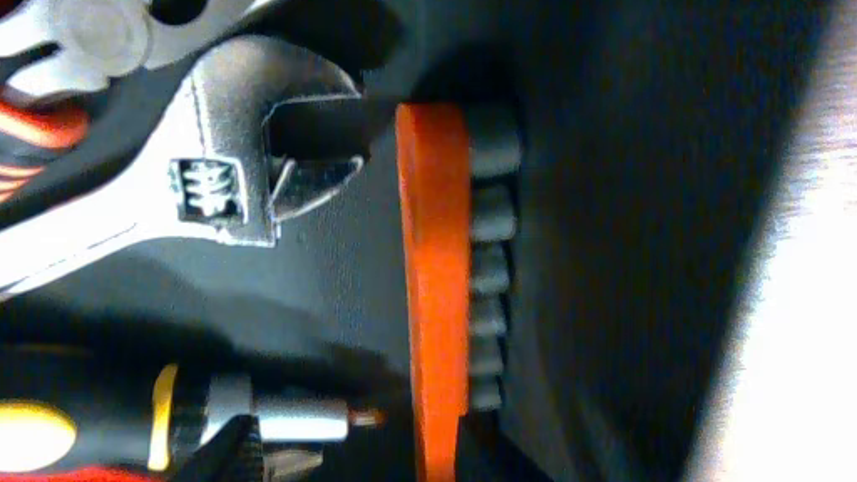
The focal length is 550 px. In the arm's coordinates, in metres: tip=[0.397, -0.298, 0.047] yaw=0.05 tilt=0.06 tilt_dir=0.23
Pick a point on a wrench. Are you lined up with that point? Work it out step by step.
Wrench: at (191, 191)
Spot straight below the gripper: (348, 306)
Error right in the picture ≈ -0.033 m
Error up in the picture ≈ 0.033 m
Picture right, in the arm's axes = (cos(yaw), sin(yaw)) = (cos(0.05), sin(0.05)) = (0.999, 0.050)
Picture up, in the arm's axes = (-sin(yaw), cos(yaw)) = (-0.050, 0.999)
Move = error right · picture right + error up · picture up = -0.033 · (0.999, 0.050) + 0.033 · (-0.050, 0.999) = (-0.035, 0.031) m
New position = tip + move = (0.397, -0.298) + (-0.035, 0.031) = (0.362, -0.267) m
Length of the move = √((-0.035)² + 0.031²) = 0.047 m
Lined up (within 0.02 m)? 0.047 ≥ 0.02, so no
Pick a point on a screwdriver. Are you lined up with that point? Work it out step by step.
Screwdriver: at (17, 409)
Spot straight below the gripper: (348, 306)
Error right in the picture ≈ -0.075 m
Error up in the picture ≈ -0.013 m
Picture right, in the arm's axes = (cos(yaw), sin(yaw)) = (cos(0.05), sin(0.05)) = (0.999, 0.050)
Picture up, in the arm's axes = (-sin(yaw), cos(yaw)) = (-0.050, 0.999)
Move = error right · picture right + error up · picture up = -0.075 · (0.999, 0.050) + (-0.013) · (-0.050, 0.999) = (-0.074, -0.017) m
New position = tip + move = (0.397, -0.298) + (-0.074, -0.017) = (0.323, -0.315) m
Length of the move = √((-0.074)² + (-0.017)²) = 0.076 m
Lined up (within 0.02 m)? 0.076 ≥ 0.02, so no
